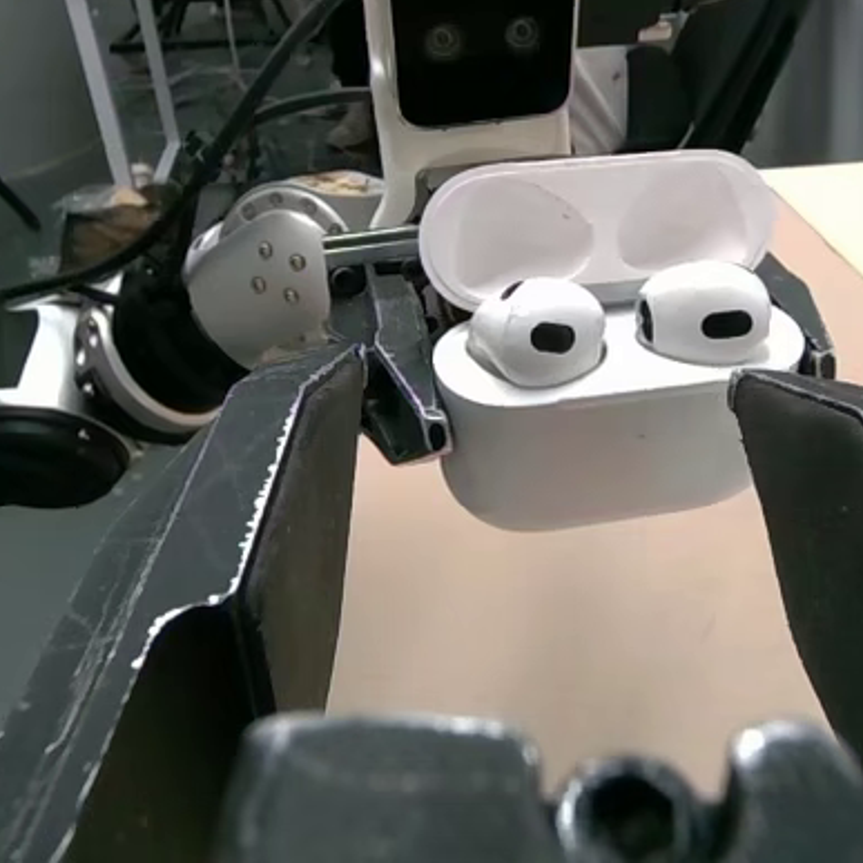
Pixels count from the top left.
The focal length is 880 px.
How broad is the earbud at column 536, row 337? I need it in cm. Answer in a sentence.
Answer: Edge to edge, the earbud at column 536, row 337 spans 1.8 centimetres.
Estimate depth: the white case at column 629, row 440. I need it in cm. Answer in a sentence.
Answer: From the lens, the white case at column 629, row 440 is about 12.6 centimetres away.
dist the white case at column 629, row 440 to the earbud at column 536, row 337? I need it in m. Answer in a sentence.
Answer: The white case at column 629, row 440 and the earbud at column 536, row 337 are 0.022 metres apart.
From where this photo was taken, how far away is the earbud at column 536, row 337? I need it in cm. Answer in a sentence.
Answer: The distance between the lens and the earbud at column 536, row 337 is 11.8 centimetres.
